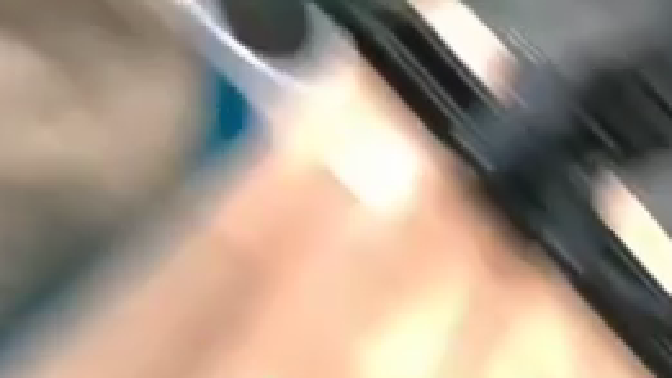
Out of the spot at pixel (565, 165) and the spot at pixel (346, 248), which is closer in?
the spot at pixel (346, 248)
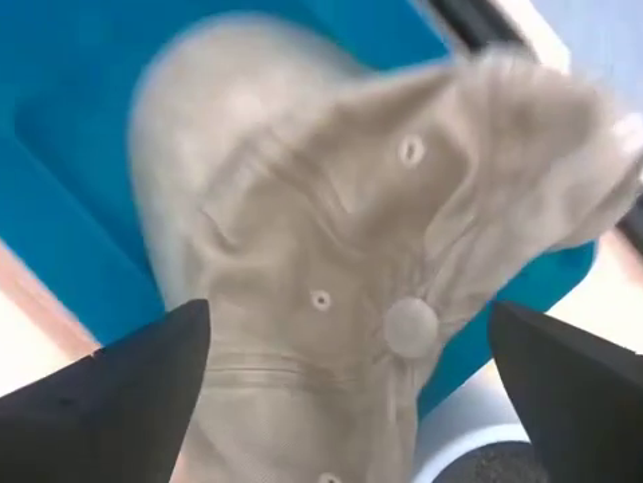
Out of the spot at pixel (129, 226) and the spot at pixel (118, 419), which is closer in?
the spot at pixel (118, 419)
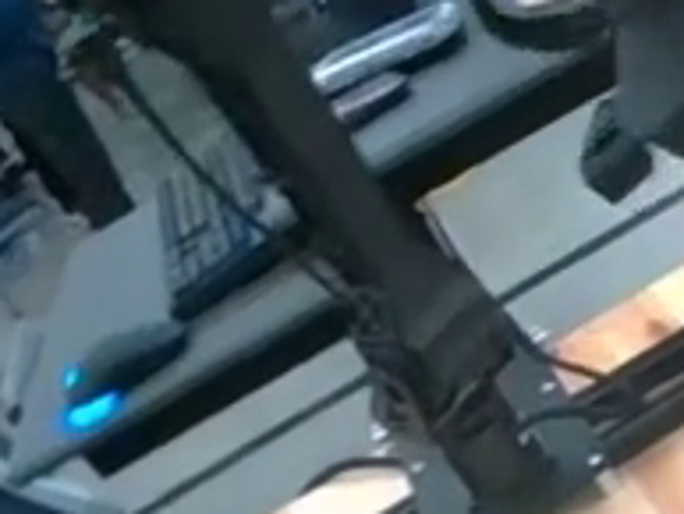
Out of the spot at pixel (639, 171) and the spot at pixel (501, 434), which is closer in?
the spot at pixel (639, 171)
